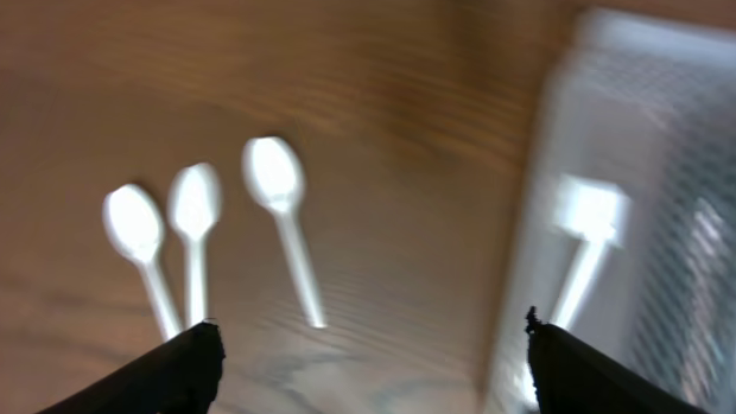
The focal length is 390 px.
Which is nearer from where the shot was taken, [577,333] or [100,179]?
[577,333]

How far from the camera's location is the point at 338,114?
13.41 inches

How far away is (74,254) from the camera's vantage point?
1.130 ft

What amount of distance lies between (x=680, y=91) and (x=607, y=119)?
69 mm

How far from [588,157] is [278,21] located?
0.979 ft

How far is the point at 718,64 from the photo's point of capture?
0.330 m

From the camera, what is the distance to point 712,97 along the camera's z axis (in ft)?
1.077

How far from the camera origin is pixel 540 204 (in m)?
0.330

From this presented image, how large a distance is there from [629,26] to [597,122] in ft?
0.299

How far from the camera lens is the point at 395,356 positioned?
1.083ft

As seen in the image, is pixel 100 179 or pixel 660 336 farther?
pixel 100 179

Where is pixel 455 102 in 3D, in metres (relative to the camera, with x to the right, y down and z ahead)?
(0.076, -0.091, 0.337)

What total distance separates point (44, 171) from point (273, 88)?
0.221 metres

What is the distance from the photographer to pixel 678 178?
324mm

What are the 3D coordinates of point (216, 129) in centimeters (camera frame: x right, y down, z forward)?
(-13.5, -6.9, 34.4)

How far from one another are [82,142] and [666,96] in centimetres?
52.0

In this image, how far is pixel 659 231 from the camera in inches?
12.72

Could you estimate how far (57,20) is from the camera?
0.355 meters

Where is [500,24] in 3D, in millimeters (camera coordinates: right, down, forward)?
(117, -162, 338)

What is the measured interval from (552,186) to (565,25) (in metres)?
0.144
